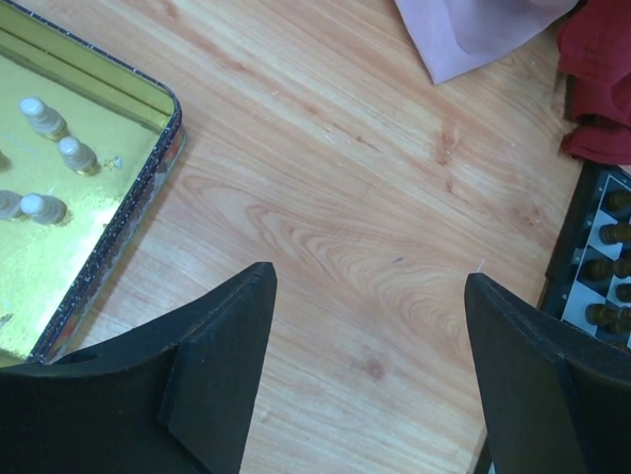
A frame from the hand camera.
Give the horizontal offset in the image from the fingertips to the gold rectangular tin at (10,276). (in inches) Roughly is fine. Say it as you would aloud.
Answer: eight inches to the left
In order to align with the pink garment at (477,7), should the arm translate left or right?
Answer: right
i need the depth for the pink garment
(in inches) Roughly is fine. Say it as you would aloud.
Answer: fourteen inches
